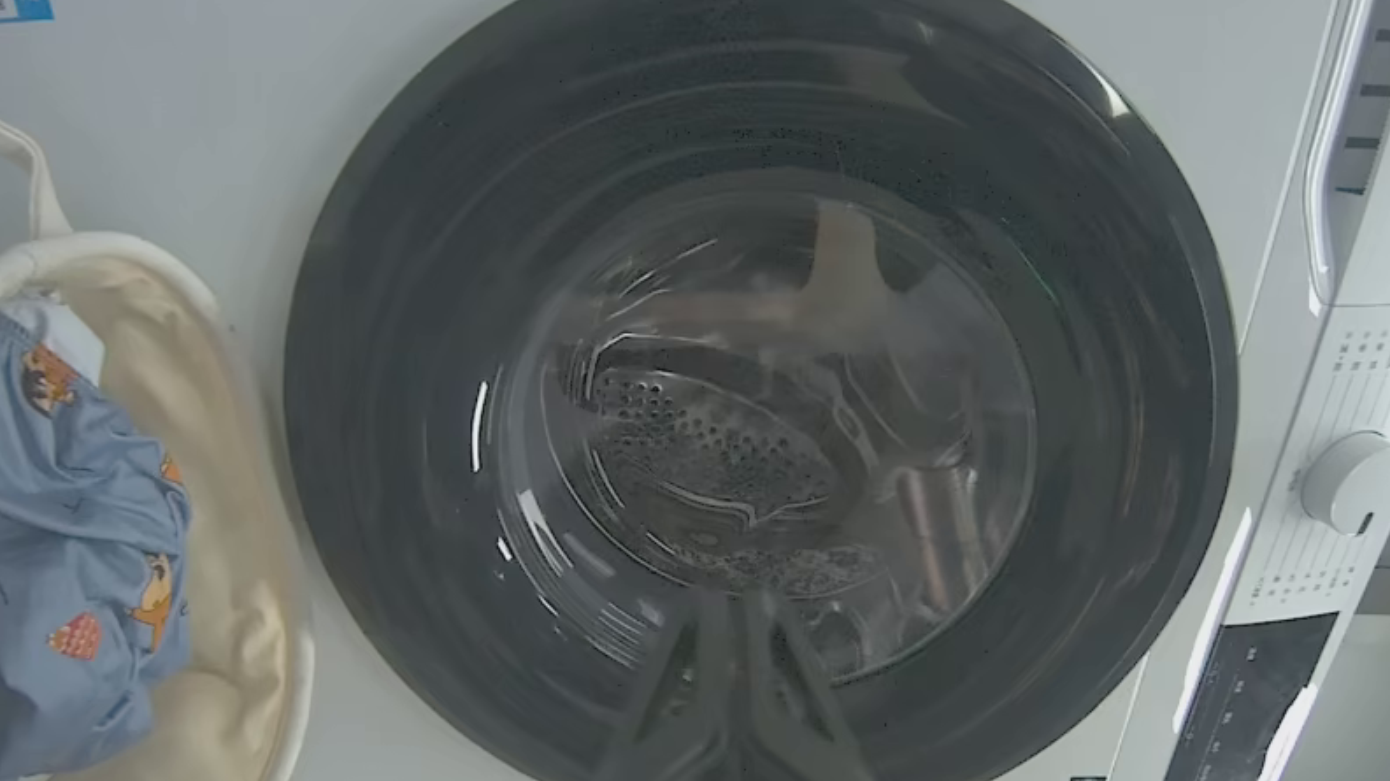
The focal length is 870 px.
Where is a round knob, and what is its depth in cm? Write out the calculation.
Position in the image: (1359, 483)
Opposite edges: (1330, 526), (1388, 438)
Size in the image = √((1388 − 1330)² + (526 − 438)²) = 105 px
Physical size ≈ 5.4 cm
Distance = focal length × physical size / size in the image = 870 × 5.4 / 105 = 44.7 cm
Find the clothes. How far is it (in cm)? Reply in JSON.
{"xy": [48, 553], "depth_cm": 33.6}
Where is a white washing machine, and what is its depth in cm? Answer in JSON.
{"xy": [232, 64], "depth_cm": 39.1}
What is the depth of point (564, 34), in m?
0.346
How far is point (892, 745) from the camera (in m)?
0.539
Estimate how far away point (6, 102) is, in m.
0.406
